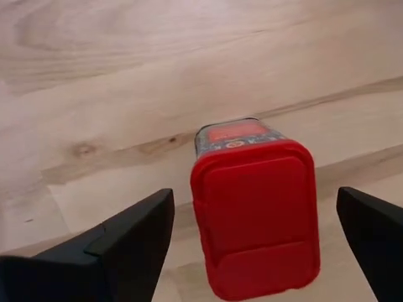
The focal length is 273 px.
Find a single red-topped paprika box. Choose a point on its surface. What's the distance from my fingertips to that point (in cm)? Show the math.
Where the fingertips would meet: at (252, 201), depth ≈ 11.0 cm
Single red-topped paprika box: at (252, 213), depth ≈ 10.4 cm
Forward = object depth − fingertip depth = 10.4 − 11.0 = -0.6 cm
Right of the fingertips ≈ 0.0 cm
Down from the fingertips ≈ 0.4 cm
Straight-line distance = √(forward² + right² + down²) = √((-0.6)² + 0.0² + 0.4²) = 0.7 cm
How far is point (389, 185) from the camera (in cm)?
20.4
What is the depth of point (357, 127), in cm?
18.9
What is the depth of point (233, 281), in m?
0.11
